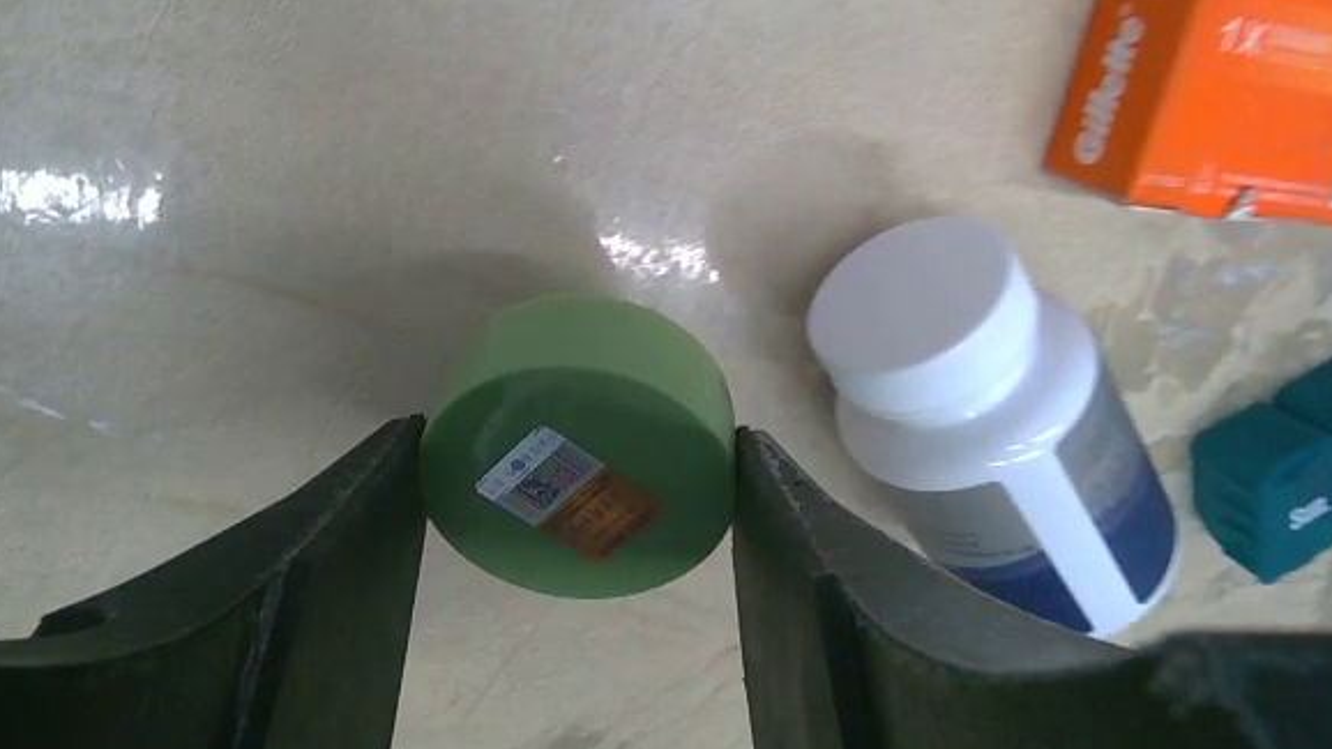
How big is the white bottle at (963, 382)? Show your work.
Actual size ≈ 9.4 cm
Opposite edges: (861, 246), (1139, 616)
Size in the image = √((1139 - 861)² + (616 - 246)²) = 463 px
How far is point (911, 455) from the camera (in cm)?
16.2
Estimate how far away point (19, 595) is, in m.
0.16
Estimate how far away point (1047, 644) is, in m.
0.07
